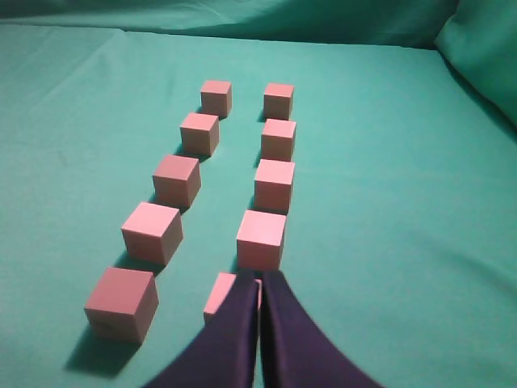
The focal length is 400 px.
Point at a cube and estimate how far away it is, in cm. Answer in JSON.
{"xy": [121, 306], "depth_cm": 21.9}
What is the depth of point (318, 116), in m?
0.46
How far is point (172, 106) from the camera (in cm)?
47.0
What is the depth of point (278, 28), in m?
0.67
